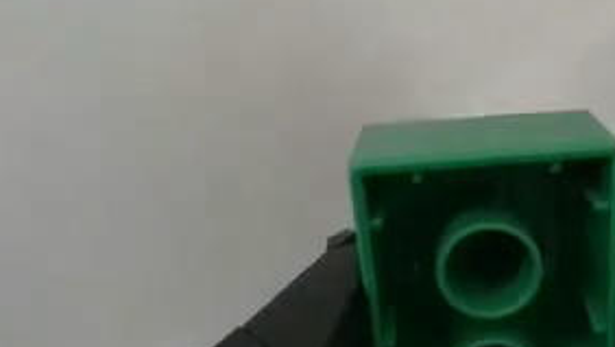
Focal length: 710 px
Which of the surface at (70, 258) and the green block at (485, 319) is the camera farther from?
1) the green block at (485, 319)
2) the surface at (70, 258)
2

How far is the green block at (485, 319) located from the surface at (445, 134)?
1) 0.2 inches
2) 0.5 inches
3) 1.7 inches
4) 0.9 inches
4

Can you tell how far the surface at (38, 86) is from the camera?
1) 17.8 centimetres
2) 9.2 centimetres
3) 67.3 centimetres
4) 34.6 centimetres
1

